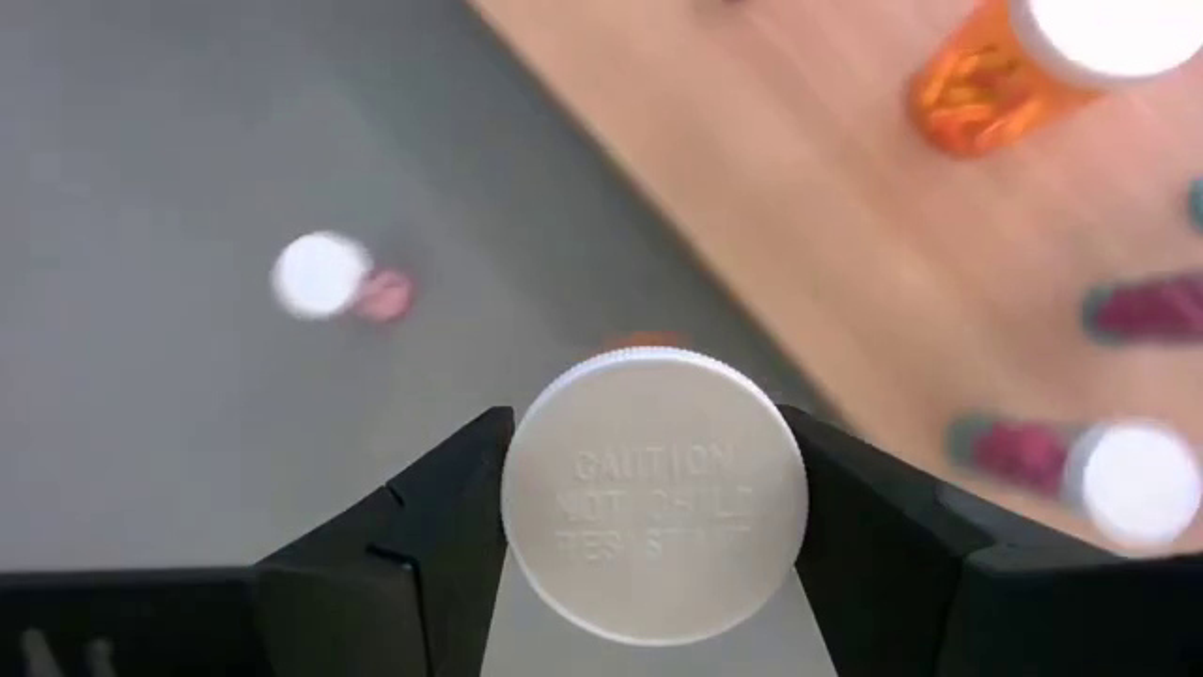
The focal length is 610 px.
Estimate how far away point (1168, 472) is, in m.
0.13
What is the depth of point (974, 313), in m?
0.20
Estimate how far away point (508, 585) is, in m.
0.24
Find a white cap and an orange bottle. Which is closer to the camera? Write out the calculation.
White cap: at (324, 264), depth ≈ 19.2 cm
Orange bottle: at (1034, 57), depth ≈ 14.3 cm
Comparison: 14.3 < 19.2
Answer: orange bottle
